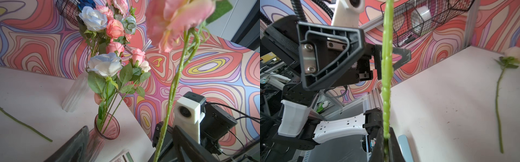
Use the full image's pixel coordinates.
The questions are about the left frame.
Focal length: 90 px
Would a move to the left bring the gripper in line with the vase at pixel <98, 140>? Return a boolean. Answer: True
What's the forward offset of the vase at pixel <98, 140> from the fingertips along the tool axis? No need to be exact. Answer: 12cm
